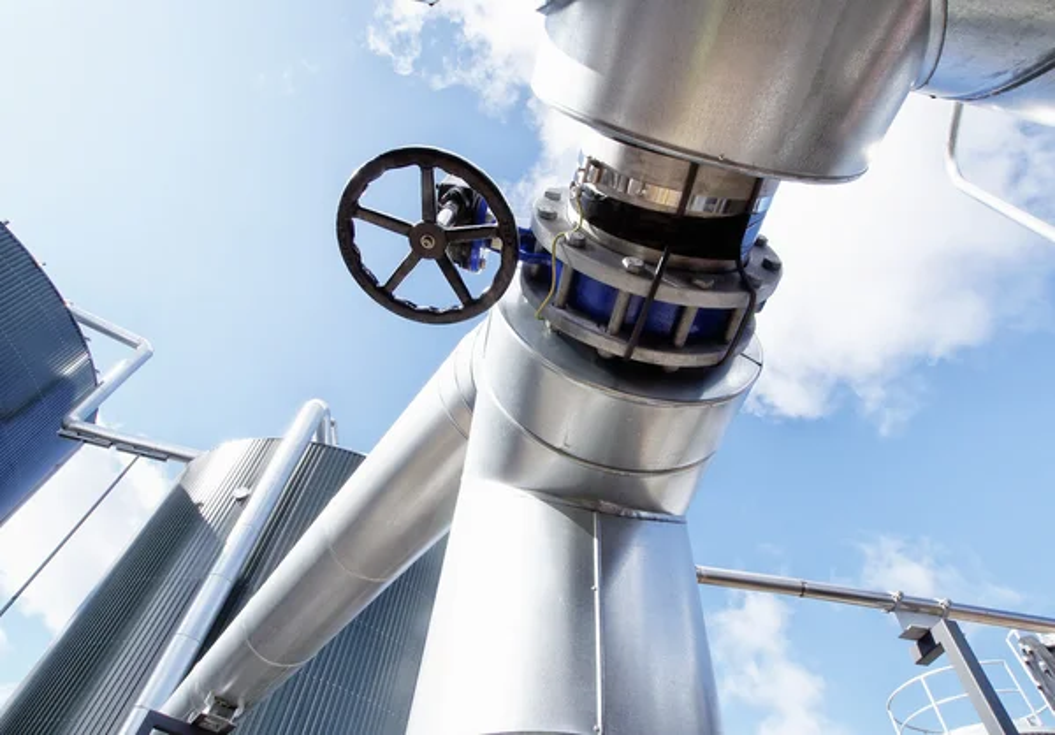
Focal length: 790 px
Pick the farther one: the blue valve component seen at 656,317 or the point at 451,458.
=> The point at 451,458
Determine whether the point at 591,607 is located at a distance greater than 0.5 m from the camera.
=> Yes
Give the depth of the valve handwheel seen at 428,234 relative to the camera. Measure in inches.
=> 52.1 in
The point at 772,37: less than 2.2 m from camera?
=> Yes
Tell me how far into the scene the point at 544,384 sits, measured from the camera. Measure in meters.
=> 1.239 m
